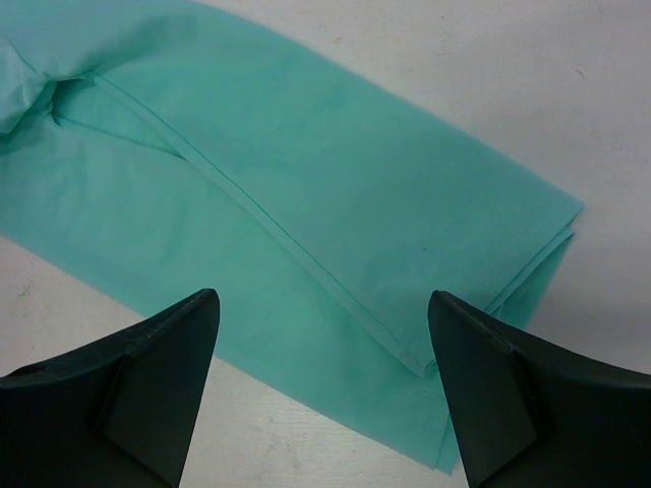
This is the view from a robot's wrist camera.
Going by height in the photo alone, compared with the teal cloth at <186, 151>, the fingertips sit lower.
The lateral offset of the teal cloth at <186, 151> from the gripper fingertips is 9.7 centimetres left.
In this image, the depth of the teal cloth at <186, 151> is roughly 29.2 centimetres.
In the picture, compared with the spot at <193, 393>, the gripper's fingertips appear higher.
